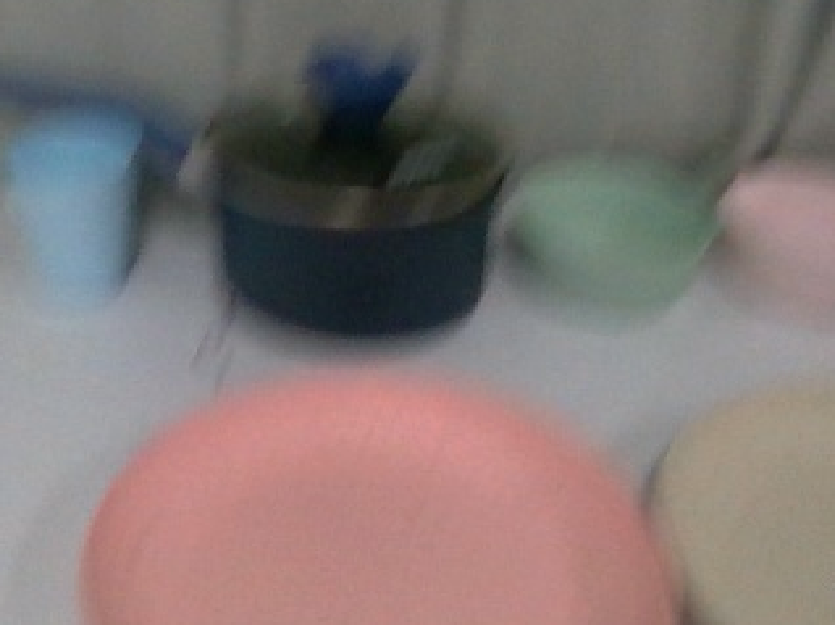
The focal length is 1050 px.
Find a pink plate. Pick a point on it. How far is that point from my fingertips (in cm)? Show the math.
Where the fingertips would meet: pixel (386, 532), depth ≈ 10.2 cm
Pink plate: pixel (374, 586), depth ≈ 43.1 cm
Forward = object depth − fingertip depth = 43.1 − 10.2 = 32.9 cm
Right of the fingertips ≈ 2.4 cm
Down from the fingertips ≈ 9.2 cm
Distance = √(forward² + right² + down²) = √(32.9² + 2.4² + 9.2²) = 34.2 cm
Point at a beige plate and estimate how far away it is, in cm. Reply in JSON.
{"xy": [770, 481], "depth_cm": 47.5}
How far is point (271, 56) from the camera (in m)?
0.633
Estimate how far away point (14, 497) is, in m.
0.473
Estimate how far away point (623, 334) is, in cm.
59.1
